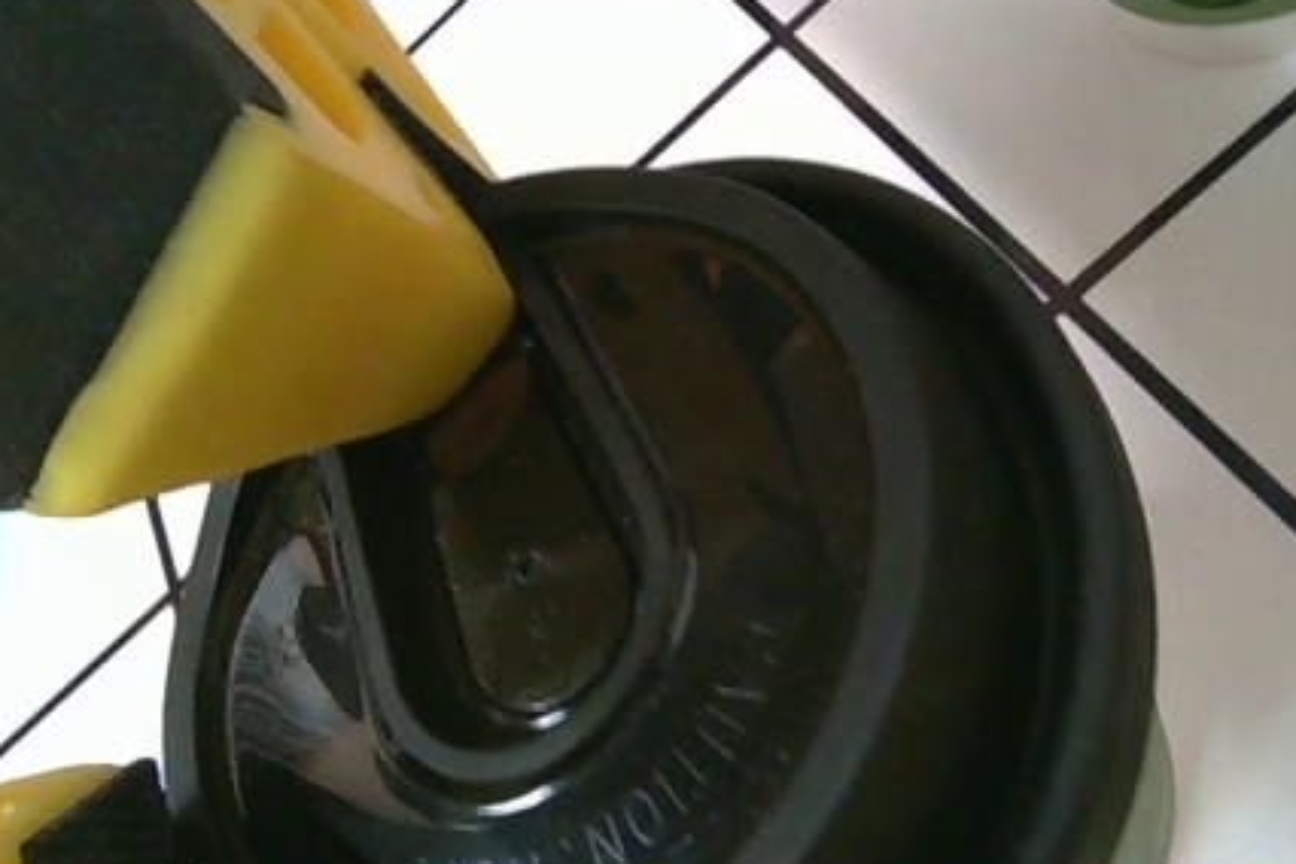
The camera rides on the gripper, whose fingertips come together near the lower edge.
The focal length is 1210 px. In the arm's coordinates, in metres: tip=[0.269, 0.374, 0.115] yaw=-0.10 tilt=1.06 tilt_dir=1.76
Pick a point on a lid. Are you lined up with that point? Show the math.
Lid: at (722, 679)
Spot straight below the gripper: (746, 827)
Offset right in the picture ≈ 0.006 m
Offset up in the picture ≈ 0.007 m
Picture right, in the arm's axes = (cos(yaw), sin(yaw)) = (cos(-0.10), sin(-0.10)) = (0.995, -0.100)
Picture up, in the arm's axes = (-sin(yaw), cos(yaw)) = (0.100, 0.995)
Move = offset right · picture right + offset up · picture up = 0.006 · (0.995, -0.100) + 0.007 · (0.100, 0.995) = (0.007, 0.006) m
Goal = tip + move = (0.269, 0.374) + (0.007, 0.006) = (0.276, 0.380) m
Length of the move = √(0.007² + 0.006²) = 0.009 m
Lined up (within 0.02 m)? 0.009 < 0.02, so yes
